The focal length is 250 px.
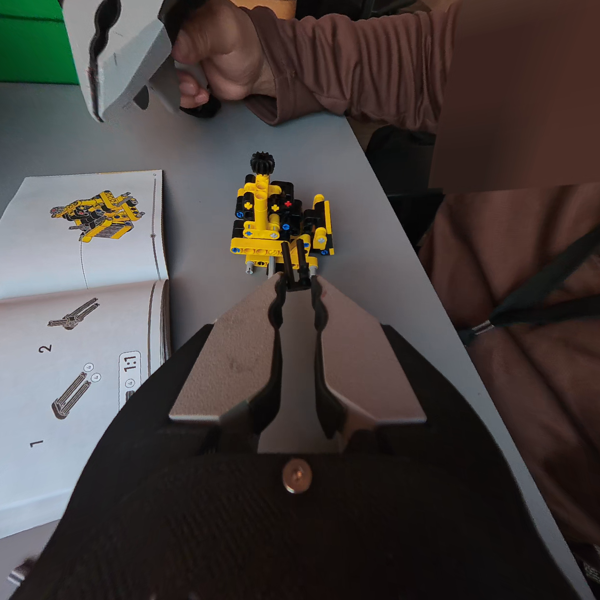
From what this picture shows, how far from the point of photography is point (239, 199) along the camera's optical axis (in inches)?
7.17

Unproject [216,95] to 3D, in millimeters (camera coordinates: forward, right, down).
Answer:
(260, -87, -211)

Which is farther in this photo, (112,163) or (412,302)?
(112,163)

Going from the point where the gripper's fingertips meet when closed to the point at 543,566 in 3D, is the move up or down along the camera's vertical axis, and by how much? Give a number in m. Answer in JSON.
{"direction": "down", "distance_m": 0.060}

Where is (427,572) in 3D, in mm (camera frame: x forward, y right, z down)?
(39, 20, 42)

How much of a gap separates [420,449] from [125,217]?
22.5 centimetres

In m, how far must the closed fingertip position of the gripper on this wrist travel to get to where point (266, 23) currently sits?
0.255

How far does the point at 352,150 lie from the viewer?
277 mm

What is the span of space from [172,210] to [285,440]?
0.193m

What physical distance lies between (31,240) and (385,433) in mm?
236

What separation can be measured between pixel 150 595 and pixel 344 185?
273mm

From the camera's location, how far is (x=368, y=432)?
0.198 feet

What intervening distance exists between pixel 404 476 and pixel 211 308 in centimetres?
15.2

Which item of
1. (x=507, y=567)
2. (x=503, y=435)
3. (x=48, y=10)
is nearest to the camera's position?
(x=507, y=567)

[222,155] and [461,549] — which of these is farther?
[222,155]

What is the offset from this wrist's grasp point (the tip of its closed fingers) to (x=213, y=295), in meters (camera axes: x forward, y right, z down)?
(0.027, -0.061, 0.012)

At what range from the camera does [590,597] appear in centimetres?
12.8

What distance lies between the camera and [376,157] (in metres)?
0.361

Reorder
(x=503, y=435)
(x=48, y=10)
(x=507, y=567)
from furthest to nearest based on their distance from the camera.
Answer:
(x=48, y=10) → (x=503, y=435) → (x=507, y=567)

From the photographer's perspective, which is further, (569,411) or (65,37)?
(65,37)

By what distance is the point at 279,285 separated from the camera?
120 millimetres

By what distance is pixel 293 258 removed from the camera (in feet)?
0.616

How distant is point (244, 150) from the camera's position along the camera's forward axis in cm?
25.4

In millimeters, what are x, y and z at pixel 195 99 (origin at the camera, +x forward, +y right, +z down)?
(233, -97, -185)

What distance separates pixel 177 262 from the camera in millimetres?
187

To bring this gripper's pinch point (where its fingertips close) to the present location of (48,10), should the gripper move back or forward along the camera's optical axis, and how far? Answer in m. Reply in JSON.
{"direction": "forward", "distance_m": 0.062}

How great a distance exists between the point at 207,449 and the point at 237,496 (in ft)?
0.055
